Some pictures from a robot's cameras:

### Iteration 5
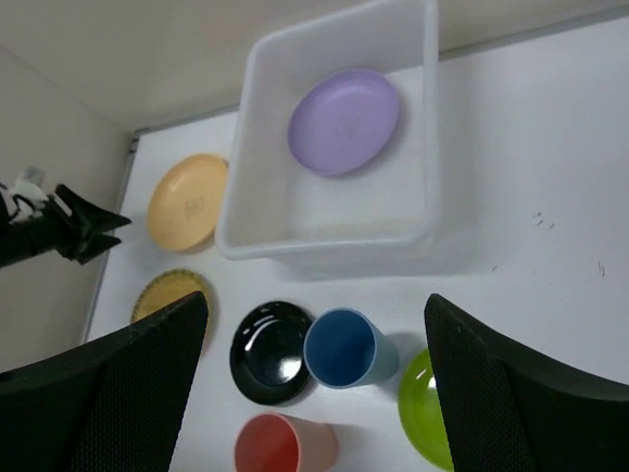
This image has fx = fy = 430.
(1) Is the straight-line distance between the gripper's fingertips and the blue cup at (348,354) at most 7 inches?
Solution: no

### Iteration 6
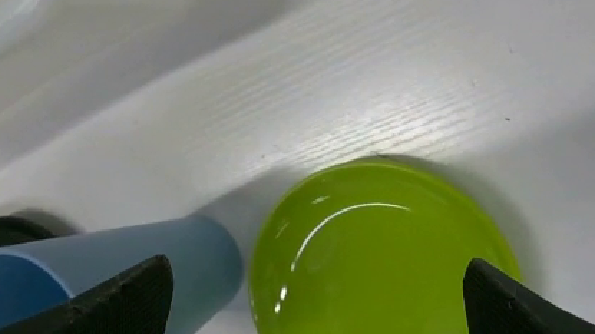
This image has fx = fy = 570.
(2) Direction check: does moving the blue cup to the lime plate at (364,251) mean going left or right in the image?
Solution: right
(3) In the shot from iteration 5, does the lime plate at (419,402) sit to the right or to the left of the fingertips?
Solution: right
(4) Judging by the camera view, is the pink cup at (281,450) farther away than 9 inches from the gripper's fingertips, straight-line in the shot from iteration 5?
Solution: yes
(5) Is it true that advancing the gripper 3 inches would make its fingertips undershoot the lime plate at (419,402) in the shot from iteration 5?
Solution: yes
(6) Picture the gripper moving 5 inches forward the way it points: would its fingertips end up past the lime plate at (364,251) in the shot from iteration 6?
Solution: yes
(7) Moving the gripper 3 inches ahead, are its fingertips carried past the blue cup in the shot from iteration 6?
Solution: yes
